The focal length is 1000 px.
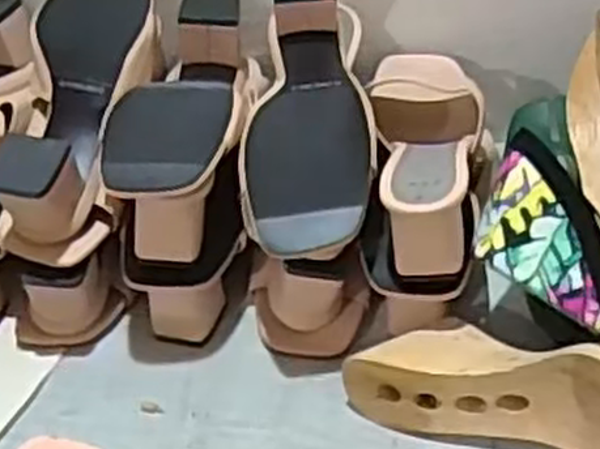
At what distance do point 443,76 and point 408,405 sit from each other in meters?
0.290

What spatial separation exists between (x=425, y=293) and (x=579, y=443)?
0.141 metres

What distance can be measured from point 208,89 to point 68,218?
13.5cm

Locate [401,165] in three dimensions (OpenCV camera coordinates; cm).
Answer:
(6.9, -4.0, 67.5)

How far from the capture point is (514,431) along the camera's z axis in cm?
65.0

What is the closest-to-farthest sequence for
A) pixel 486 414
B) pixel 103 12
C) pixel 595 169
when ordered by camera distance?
pixel 486 414
pixel 595 169
pixel 103 12

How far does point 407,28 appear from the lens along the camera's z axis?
82.9cm

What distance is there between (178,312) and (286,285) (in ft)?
0.301

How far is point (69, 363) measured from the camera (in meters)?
0.758

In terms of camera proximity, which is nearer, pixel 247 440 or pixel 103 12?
pixel 247 440

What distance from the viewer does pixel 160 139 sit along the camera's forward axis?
697mm

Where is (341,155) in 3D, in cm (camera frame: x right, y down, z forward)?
(2.9, -4.7, 68.2)

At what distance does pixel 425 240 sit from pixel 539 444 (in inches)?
6.00

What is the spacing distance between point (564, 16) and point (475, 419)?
338 mm

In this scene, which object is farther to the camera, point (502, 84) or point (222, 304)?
point (502, 84)

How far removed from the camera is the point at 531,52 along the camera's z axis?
80.9 centimetres

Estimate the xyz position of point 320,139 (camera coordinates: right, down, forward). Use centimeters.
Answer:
(1.4, -5.9, 68.7)

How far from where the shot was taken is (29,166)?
674mm

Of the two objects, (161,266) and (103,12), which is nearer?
(161,266)

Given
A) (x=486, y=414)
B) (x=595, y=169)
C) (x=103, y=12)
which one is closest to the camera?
(x=486, y=414)

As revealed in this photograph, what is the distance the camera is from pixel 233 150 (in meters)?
0.693

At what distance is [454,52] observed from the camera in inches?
32.36

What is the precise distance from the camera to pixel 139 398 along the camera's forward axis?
732mm
